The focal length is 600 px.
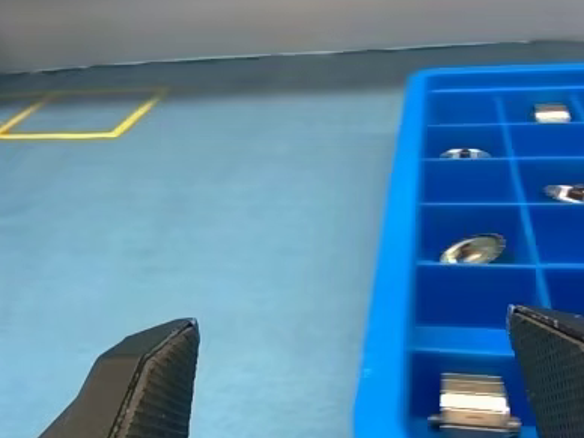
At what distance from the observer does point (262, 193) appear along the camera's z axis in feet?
1.37

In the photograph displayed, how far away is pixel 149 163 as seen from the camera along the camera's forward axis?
488mm

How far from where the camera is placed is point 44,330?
31.0cm

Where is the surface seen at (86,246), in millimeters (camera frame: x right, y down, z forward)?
(-132, 18, 381)

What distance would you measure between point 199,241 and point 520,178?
189 millimetres

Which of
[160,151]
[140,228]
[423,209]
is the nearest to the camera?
[423,209]

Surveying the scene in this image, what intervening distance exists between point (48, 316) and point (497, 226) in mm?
240

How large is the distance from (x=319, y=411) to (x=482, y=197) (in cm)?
16.7

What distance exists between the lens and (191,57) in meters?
0.75

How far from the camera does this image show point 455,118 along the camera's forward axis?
425mm

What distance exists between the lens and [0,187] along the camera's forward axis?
481mm

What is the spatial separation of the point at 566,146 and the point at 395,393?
0.855ft

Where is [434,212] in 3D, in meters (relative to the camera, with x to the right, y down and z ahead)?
(0.071, -0.003, 0.297)

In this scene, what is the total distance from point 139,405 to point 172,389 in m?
0.01

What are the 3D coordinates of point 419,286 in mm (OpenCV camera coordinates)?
(55, 30, 256)

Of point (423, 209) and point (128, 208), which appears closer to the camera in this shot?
point (423, 209)

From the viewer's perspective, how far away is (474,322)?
259 mm

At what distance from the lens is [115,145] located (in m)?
0.53

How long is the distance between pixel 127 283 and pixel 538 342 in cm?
27.9

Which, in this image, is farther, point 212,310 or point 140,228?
point 140,228

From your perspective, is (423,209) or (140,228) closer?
(423,209)

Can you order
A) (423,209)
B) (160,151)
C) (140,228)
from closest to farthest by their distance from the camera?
1. (423,209)
2. (140,228)
3. (160,151)

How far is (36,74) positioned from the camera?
0.78 meters
